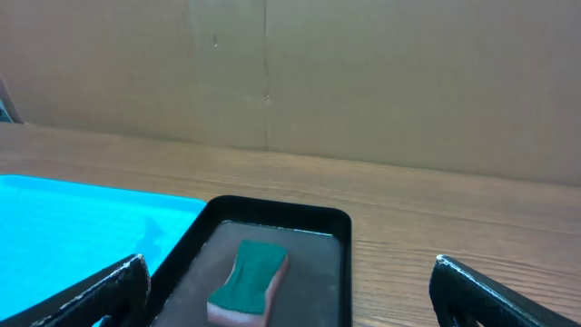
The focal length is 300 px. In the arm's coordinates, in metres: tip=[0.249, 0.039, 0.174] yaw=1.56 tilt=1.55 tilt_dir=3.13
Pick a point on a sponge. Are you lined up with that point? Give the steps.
Sponge: at (241, 300)
Where the gripper would land if lowered vertically: below the picture
Gap right in the picture ~ -0.038 m
Gap up in the picture ~ 0.113 m
Picture right, in the arm's axes = (cos(yaw), sin(yaw)) = (cos(1.56), sin(1.56)) = (0.011, 1.000)
Picture up, in the arm's axes = (-sin(yaw), cos(yaw)) = (-1.000, 0.011)
Move = gap right * picture right + gap up * picture up = -0.038 * (0.011, 1.000) + 0.113 * (-1.000, 0.011) = (-0.113, -0.037) m
New position = tip + move = (0.249, 0.039) + (-0.113, -0.037) = (0.136, 0.002) m
Length of the move = sqrt((-0.113)**2 + (-0.037)**2) = 0.119 m
Lined up (within 0.02 m)? 0.119 >= 0.02, so no
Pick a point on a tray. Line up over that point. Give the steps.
Tray: at (310, 228)
Where the gripper would land if lowered vertically: below the picture
Gap right in the picture ~ 0.033 m
Gap up in the picture ~ 0.247 m
Picture right, in the arm's axes = (cos(yaw), sin(yaw)) = (cos(1.56), sin(1.56)) = (0.011, 1.000)
Picture up, in the arm's axes = (-sin(yaw), cos(yaw)) = (-1.000, 0.011)
Move = gap right * picture right + gap up * picture up = 0.033 * (0.011, 1.000) + 0.247 * (-1.000, 0.011) = (-0.247, 0.036) m
New position = tip + move = (0.249, 0.039) + (-0.247, 0.036) = (0.002, 0.075) m
Length of the move = sqrt((-0.247)**2 + 0.036**2) = 0.250 m
Lined up before moving (within 0.02 m)? 0.250 >= 0.02, so no
